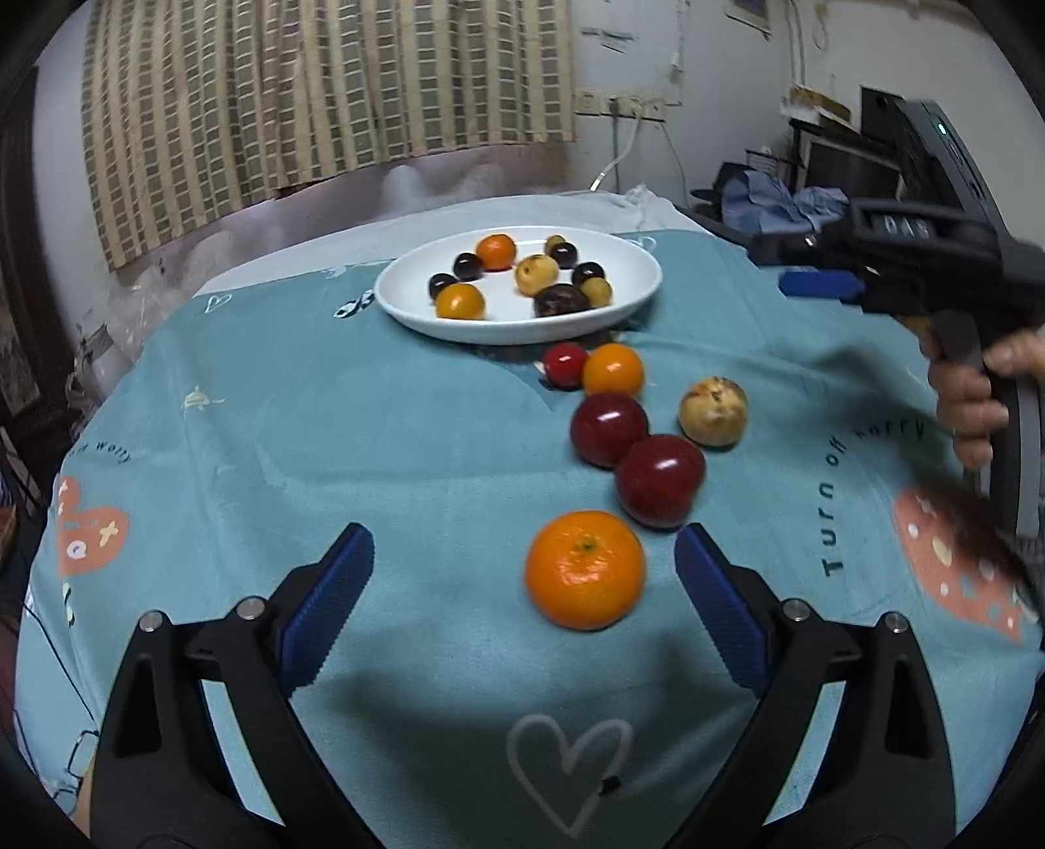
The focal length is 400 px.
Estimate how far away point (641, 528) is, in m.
0.173
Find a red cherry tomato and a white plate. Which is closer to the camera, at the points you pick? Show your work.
Red cherry tomato: at (565, 364), depth ≈ 24.6 cm
White plate: at (627, 262), depth ≈ 37.4 cm
Compare the depths: 24.6 < 37.4
Answer: red cherry tomato
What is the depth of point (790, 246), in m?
0.152
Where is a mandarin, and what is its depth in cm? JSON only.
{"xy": [586, 570], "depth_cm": 12.7}
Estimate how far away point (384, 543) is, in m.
0.173
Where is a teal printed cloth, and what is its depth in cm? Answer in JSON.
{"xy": [327, 425], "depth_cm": 23.8}
